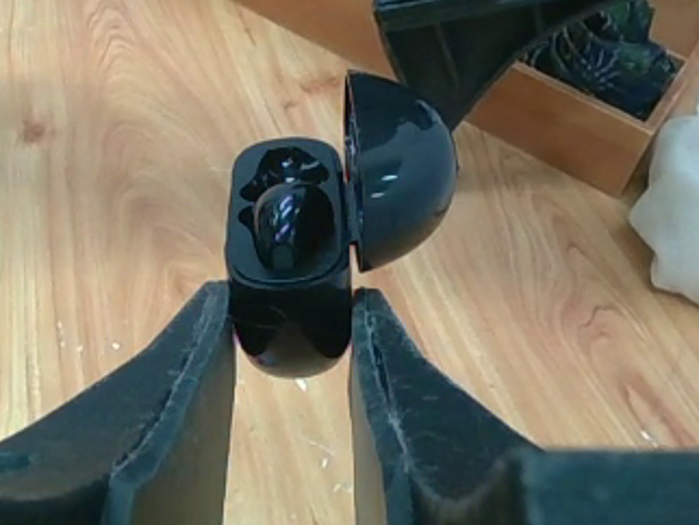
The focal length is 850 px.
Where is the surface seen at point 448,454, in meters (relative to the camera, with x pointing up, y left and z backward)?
(-0.017, -0.009, -0.079)

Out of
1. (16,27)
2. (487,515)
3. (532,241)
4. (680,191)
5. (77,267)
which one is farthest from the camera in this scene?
(16,27)

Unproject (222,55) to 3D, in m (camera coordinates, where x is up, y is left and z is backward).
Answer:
(0.126, 0.077, -0.503)

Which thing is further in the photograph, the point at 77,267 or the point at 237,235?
the point at 77,267

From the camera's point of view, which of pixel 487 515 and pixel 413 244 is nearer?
pixel 487 515

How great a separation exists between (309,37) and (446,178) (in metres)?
0.42

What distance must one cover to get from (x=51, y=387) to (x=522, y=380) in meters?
0.20

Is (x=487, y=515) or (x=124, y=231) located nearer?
(x=487, y=515)

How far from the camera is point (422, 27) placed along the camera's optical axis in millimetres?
333

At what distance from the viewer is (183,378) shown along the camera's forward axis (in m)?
0.10

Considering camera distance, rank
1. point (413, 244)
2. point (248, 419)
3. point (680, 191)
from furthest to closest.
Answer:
point (680, 191) → point (248, 419) → point (413, 244)

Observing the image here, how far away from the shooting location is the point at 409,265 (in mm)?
415

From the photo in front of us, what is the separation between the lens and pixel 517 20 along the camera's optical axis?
33.2cm

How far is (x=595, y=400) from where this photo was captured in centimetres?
38.0

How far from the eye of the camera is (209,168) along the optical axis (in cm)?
43.7

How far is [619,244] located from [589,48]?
0.11 meters

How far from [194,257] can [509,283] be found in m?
0.15

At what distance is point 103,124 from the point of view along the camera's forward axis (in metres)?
0.45

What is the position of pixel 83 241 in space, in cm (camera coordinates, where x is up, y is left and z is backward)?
(1.0, 12.3, -38.9)

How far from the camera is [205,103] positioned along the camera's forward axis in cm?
47.0

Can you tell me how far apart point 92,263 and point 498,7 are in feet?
0.69

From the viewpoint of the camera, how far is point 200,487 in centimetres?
10.6

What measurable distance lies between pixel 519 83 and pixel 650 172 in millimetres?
85
